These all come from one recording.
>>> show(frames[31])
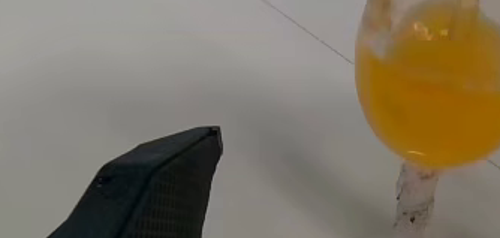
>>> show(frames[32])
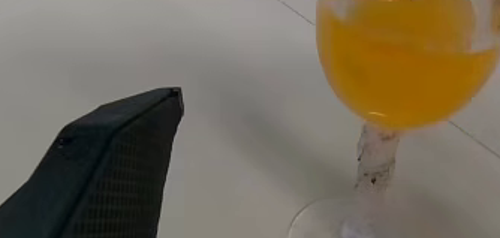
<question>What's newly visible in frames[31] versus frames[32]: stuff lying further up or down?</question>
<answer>Up.</answer>
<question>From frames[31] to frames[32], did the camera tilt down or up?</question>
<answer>Down.</answer>
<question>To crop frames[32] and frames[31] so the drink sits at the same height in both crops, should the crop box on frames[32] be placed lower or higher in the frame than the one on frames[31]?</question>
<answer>Higher.</answer>
